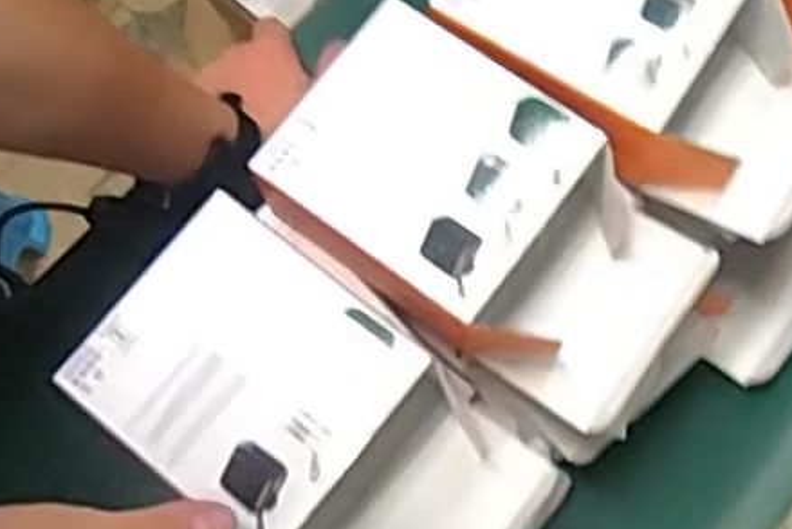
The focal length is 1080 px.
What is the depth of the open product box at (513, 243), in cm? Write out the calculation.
Endpoints: (315, 79), (656, 360)
Physical size ≈ 18.6 cm
Size in the image = √((656 - 315)² + (360 - 79)²) = 442 px
Distance from the camera = focal length · physical size / size in the image = 1080 · 18.6 / 442 = 45.4 cm
